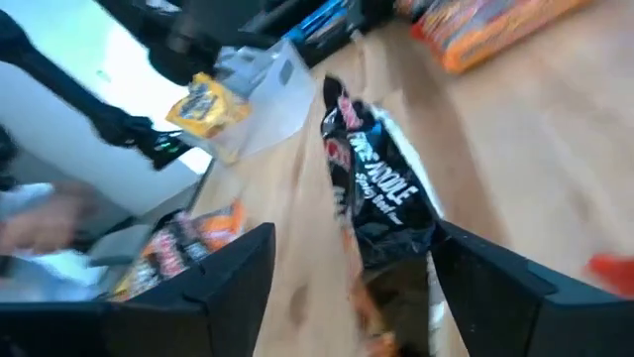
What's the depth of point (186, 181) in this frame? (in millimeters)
I'd estimate 3386 mm.
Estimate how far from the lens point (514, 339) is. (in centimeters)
I'd estimate 6.5 cm.
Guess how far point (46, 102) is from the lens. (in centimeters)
The depth is 271.8 cm.
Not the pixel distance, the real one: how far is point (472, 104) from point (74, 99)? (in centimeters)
About 75.2 cm.
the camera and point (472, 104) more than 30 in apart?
no
